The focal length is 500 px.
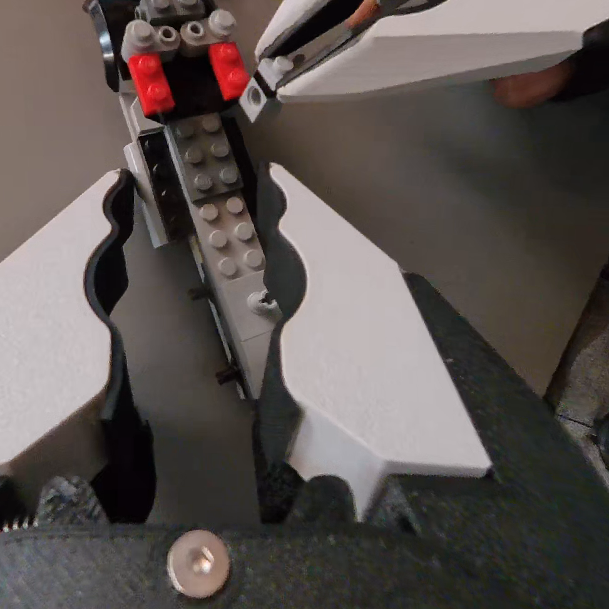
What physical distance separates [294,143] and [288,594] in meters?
0.148

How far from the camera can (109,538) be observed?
0.177 feet

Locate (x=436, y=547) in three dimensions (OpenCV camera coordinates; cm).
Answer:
(1.3, 2.5, 6.5)

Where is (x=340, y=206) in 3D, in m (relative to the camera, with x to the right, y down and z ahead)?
(0.011, -0.036, 0.181)

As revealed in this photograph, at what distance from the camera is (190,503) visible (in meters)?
0.146

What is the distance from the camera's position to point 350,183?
184mm

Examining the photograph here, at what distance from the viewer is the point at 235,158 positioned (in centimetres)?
14.3

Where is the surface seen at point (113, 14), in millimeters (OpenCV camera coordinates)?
(-53, -82, 123)

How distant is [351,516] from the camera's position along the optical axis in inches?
2.57

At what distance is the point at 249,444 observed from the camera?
15.6cm

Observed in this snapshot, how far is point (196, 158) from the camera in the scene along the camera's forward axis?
132 mm

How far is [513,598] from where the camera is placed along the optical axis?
0.058 m

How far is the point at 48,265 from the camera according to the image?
8.7 cm
